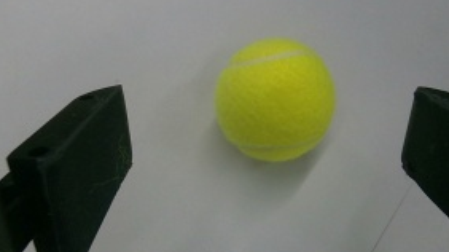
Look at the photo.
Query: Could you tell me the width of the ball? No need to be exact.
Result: about 6 cm
